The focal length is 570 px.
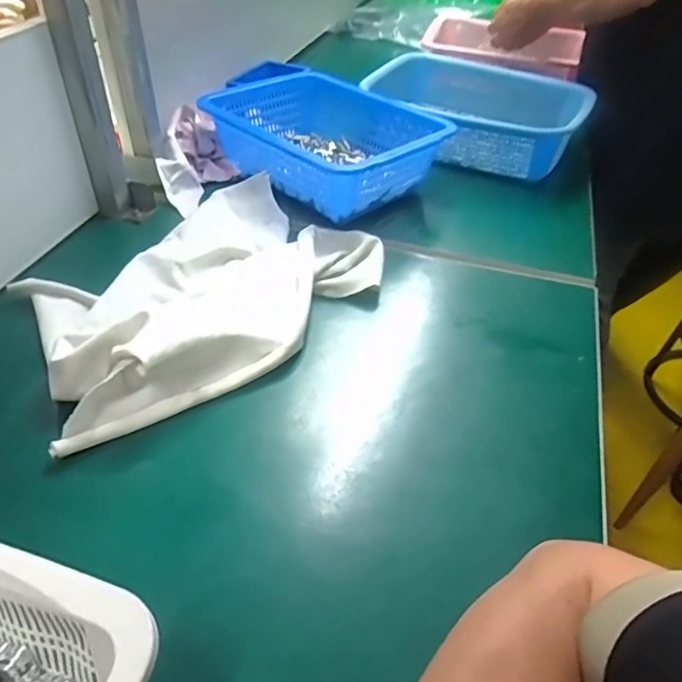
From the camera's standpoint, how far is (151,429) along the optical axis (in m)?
0.489

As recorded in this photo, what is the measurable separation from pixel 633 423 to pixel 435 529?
1.403m

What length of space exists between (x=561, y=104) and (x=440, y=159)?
0.223 m

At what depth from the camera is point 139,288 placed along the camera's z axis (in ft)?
1.886

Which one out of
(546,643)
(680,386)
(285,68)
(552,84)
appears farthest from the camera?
(680,386)

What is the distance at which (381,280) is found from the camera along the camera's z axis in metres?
0.656

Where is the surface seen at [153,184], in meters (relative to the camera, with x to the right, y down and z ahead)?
(-0.244, -0.204, 0.737)

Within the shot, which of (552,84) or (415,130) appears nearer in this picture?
(415,130)

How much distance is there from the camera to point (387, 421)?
50.0 cm

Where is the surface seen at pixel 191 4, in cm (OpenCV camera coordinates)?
(-27.5, -62.1, 104.6)

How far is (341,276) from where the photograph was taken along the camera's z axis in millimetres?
621

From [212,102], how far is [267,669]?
68.2 cm

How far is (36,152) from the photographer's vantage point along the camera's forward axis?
0.614m

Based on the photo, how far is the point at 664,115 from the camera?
3.441 feet

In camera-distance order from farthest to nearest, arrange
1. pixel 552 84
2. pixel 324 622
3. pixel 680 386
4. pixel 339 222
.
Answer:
pixel 680 386 → pixel 552 84 → pixel 339 222 → pixel 324 622

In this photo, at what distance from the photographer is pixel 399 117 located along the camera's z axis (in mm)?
786

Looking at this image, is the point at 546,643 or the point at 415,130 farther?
the point at 415,130

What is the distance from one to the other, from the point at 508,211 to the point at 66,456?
699mm

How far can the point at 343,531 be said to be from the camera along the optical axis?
0.428 meters

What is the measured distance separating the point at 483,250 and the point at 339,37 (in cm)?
76.6

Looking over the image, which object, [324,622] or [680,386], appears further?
[680,386]

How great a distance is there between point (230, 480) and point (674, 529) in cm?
126.0

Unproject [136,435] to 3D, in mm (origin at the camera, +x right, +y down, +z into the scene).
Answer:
(-174, 80, 482)
